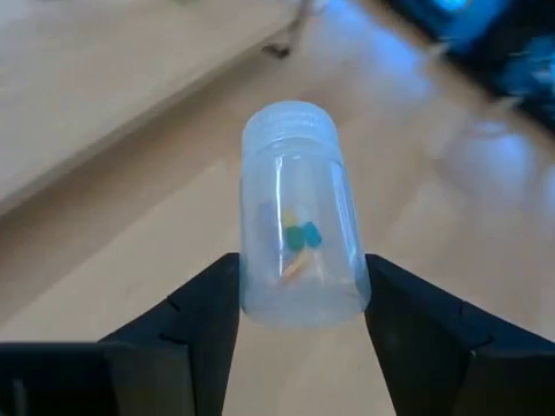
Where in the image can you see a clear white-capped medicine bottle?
(297, 208)

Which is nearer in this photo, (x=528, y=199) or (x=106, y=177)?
(x=106, y=177)

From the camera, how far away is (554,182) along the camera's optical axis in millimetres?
432

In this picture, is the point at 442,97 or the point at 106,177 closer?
the point at 106,177

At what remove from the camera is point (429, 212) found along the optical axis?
339 mm

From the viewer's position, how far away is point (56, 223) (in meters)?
0.226

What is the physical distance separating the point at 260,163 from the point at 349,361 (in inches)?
7.35

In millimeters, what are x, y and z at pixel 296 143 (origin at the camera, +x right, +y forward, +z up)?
(5, 107, 18)

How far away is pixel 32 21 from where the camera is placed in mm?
239

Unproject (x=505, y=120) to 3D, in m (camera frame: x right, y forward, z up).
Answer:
(0.279, 0.463, 0.107)

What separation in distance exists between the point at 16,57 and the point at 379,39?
0.386 meters

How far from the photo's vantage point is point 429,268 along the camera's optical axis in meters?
0.307

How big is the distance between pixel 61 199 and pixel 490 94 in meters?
0.495

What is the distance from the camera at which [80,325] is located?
204 millimetres

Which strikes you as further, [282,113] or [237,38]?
[237,38]

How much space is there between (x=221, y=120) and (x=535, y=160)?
0.372 m

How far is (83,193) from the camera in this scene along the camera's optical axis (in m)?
0.241

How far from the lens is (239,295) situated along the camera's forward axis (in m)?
0.093
